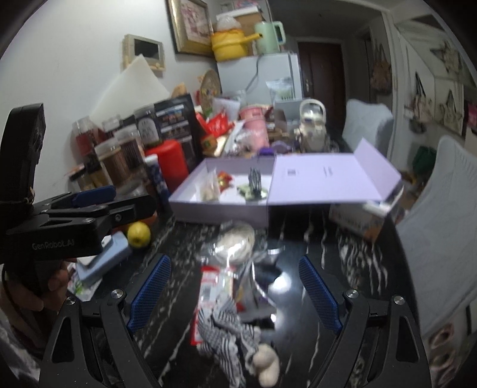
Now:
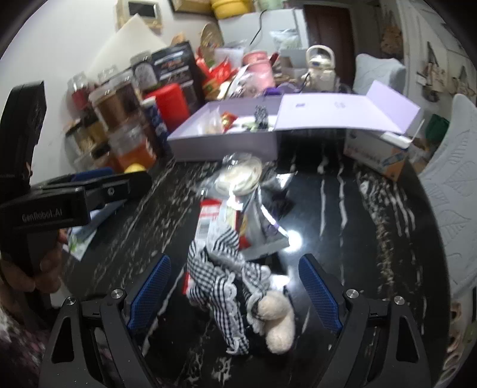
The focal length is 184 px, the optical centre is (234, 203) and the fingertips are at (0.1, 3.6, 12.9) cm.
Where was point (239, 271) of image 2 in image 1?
[238, 335]
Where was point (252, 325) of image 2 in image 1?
[249, 369]
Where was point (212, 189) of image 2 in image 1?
[211, 258]
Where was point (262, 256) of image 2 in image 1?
[254, 319]
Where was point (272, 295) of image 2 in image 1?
[262, 348]
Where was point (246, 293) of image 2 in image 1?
[244, 350]
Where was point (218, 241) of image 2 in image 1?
[222, 311]
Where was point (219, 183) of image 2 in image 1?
[218, 252]
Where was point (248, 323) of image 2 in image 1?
[245, 368]
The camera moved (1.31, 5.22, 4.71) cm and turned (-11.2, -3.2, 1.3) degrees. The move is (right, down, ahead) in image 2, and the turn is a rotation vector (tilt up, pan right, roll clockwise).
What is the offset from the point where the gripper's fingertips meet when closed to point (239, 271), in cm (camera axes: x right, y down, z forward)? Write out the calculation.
Match in image 1: (238, 335)
Lens distortion: too large to triangulate
Depth ≈ 13.0 cm
Right of the camera ≈ 0.3 cm
Down from the camera ≈ 5.0 cm
Offset = (right, down, depth) - fingertips = (0.3, 5.0, 13.0) - (0.1, 3.6, 12.9) = (0.2, 1.4, 0.1) cm
Would the fingertips close on that exact spot? maybe
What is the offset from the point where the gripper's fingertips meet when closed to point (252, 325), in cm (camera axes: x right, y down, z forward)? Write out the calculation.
Match in image 1: (249, 369)
Lens distortion: too large to triangulate
Depth ≈ 11.0 cm
Right of the camera ≈ 1.3 cm
Down from the camera ≈ 8.6 cm
Offset = (right, down, depth) - fingertips = (1.3, 8.6, 11.0) - (0.1, 3.6, 12.9) = (1.2, 5.0, -1.9) cm
Would the fingertips close on that exact spot? no
